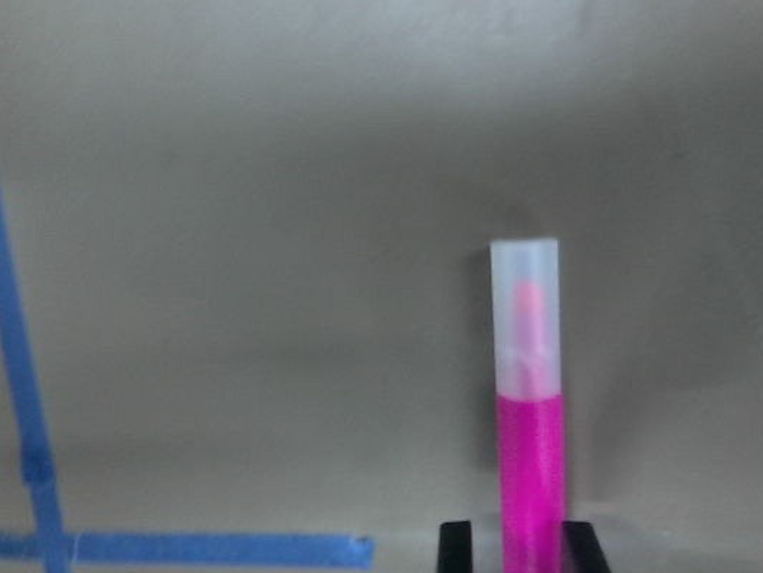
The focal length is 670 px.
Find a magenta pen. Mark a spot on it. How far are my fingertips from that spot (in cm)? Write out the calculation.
Where the fingertips would meet: pixel (514, 562), depth ≈ 16.0 cm
Magenta pen: pixel (524, 264), depth ≈ 15.3 cm
Ahead = object depth − fingertip depth = 15.3 − 16.0 = -0.7 cm
Right of the fingertips ≈ 0.2 cm
Down from the fingertips ≈ -7.1 cm
Total distance = √(ahead² + right² + down²) = √((-0.7)² + 0.2² + (-7.1)²) = 7.1 cm
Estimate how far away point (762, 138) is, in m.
0.144
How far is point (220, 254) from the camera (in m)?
0.174
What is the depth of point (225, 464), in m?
0.186
